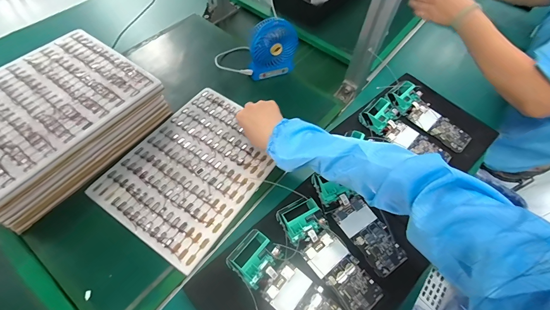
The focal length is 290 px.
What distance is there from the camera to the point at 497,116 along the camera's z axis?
2.340 feet

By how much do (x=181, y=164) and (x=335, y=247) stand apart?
31.1 cm

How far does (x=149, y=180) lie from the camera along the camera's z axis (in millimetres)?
514

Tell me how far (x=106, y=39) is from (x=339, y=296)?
1171 mm

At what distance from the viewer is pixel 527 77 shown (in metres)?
0.52

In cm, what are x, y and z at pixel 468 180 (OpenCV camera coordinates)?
(22.0, 2.9, 32.8)

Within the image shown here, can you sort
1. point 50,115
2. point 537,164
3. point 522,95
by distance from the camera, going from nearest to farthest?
point 50,115 < point 522,95 < point 537,164

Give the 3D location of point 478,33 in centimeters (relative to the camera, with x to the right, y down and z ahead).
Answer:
(39.2, -23.3, 55.5)

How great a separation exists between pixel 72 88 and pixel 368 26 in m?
0.55

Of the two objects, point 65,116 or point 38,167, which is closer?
point 38,167

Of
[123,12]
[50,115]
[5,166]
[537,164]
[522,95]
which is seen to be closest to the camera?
[5,166]

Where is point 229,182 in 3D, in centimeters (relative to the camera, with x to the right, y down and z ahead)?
(-8.2, 5.0, 52.1)

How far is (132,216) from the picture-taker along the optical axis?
18.75 inches

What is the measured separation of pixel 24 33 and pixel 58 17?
0.14 meters

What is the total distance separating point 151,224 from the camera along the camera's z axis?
47.1 centimetres

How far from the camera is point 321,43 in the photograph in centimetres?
75.2

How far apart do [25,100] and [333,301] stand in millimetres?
587

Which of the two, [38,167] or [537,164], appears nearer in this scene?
[38,167]

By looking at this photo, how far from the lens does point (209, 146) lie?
1.847 ft

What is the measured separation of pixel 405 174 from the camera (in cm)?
36.4

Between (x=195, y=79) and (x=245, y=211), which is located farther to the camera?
(x=195, y=79)

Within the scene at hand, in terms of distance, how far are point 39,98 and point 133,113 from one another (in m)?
0.14

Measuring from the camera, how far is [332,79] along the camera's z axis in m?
0.74
